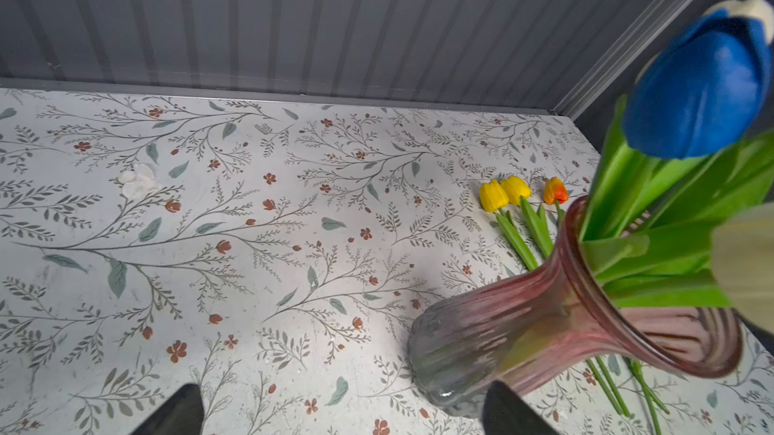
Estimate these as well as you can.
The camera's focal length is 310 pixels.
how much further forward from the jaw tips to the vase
roughly 9.5 cm
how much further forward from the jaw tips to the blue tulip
roughly 4.5 cm
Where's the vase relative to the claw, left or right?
right
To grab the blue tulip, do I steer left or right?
right
